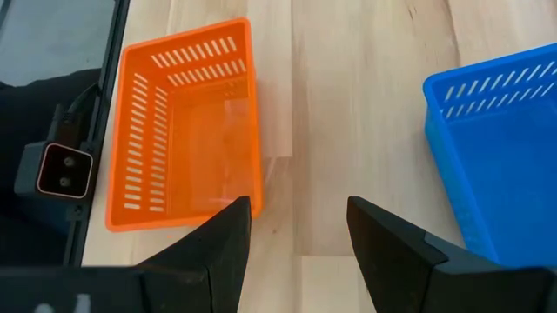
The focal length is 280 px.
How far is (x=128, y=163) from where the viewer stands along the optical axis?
0.718ft

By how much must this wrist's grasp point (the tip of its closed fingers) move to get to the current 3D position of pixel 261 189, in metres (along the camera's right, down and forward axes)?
(-0.021, 0.002, 0.076)

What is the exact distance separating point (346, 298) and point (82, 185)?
24.7 centimetres

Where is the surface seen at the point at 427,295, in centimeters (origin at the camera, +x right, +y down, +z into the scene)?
(3.2, 3.0, 6.0)

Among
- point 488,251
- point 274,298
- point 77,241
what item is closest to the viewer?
point 488,251

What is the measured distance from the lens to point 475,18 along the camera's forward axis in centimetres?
23.4

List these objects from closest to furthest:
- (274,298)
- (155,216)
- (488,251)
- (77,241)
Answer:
(488,251) < (274,298) < (155,216) < (77,241)

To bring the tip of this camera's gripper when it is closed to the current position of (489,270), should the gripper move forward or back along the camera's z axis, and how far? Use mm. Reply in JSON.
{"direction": "back", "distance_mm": 60}

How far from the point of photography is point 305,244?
0.216 metres

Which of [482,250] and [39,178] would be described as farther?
[39,178]

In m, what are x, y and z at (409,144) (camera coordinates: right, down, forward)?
(0.103, -0.011, 0.219)

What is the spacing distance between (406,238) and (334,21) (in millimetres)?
246

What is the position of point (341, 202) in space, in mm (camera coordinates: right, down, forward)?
(50, 34, 218)

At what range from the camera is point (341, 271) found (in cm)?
20.5

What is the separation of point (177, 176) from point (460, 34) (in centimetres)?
27.2

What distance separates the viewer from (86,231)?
0.262 meters

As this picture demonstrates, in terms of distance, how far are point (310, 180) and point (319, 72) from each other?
99 mm

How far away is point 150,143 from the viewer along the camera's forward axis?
246 mm

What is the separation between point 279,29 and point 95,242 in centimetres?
26.6

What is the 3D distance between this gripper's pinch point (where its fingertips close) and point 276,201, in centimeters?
12.3

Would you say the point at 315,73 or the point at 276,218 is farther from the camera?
the point at 315,73

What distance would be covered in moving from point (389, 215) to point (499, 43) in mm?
226

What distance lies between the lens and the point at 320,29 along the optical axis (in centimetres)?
26.6

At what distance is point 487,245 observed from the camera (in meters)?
0.140

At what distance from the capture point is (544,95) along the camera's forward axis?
19.5 cm

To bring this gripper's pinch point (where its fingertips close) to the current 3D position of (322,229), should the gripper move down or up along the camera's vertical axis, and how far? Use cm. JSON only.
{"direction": "down", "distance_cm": 3.6}
